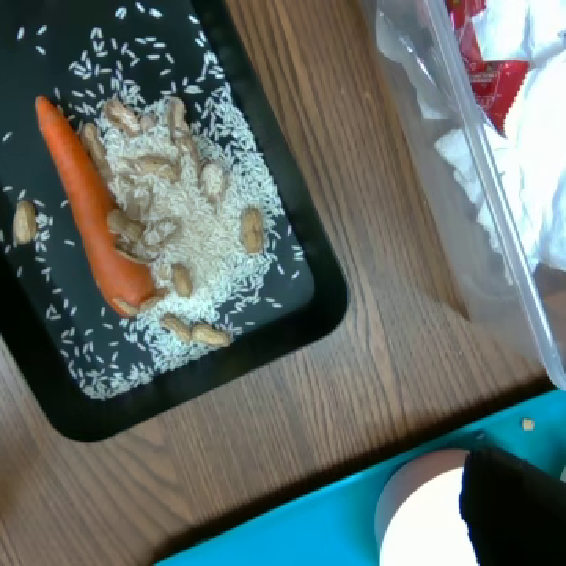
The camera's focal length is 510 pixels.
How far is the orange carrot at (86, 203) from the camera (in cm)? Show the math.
Actual span ≈ 13.4 cm
Opposite edges: (36, 103), (138, 307)
Span in pixels = √((138 − 36)² + (307 − 103)²) = 228 px
Depth = focal length × actual span / span in pixels = 510 × 13.4 / 228 = 30.0 cm
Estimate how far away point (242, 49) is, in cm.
29.8
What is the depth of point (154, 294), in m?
0.316
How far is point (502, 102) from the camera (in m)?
0.262
